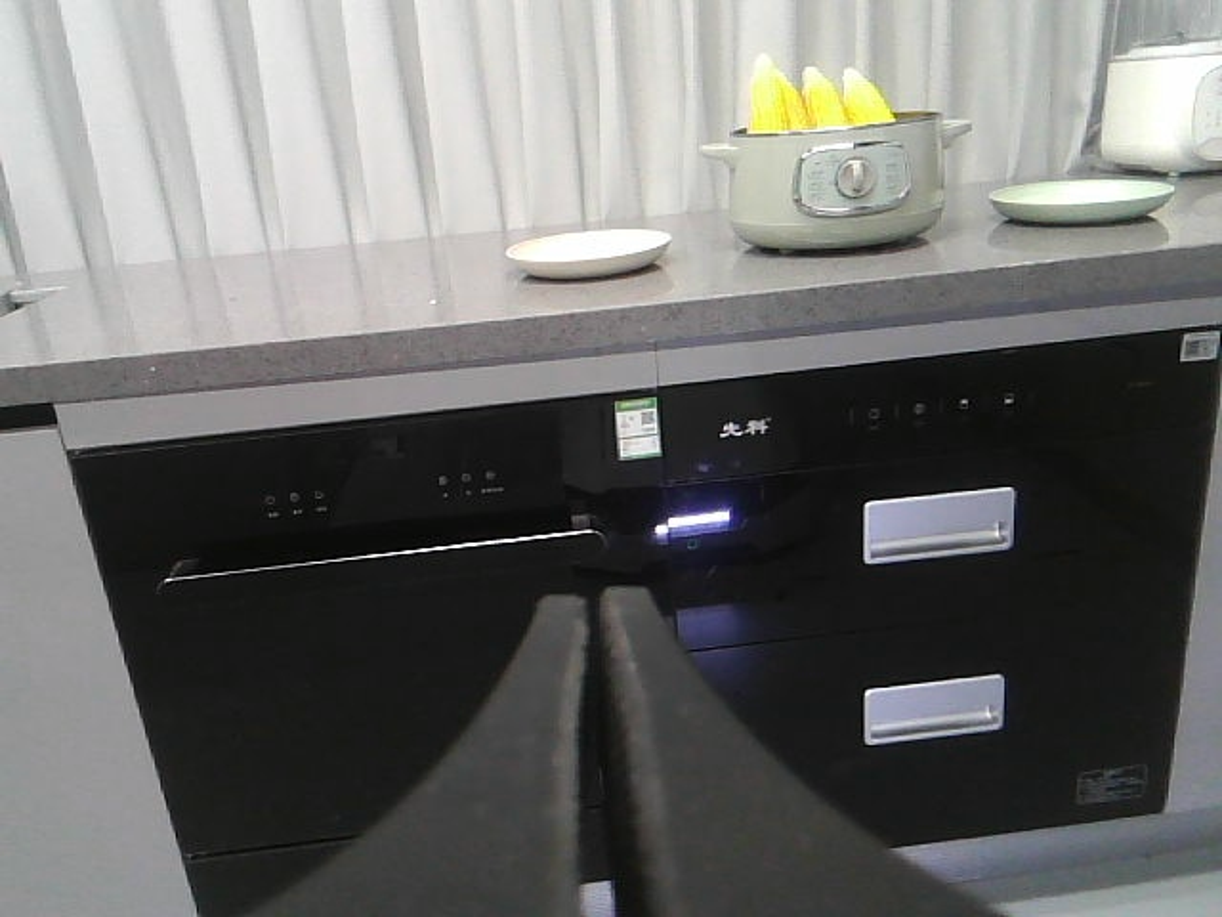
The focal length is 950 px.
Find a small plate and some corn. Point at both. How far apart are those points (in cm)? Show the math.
Small plate: pixel (545, 258), depth ≈ 104.9 cm
Corn: pixel (867, 106), depth ≈ 112.5 cm
Gap in the image plane ≈ 42.3 cm
Depth gap = 112.5 − 104.9 = 7.6 cm
Total distance = √(gap in the image plane² + depth gap²) = √(42.3² + 7.6²) = 43.0 cm
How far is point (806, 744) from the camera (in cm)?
111.5
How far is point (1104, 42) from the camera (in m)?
1.44
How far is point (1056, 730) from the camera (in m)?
1.13
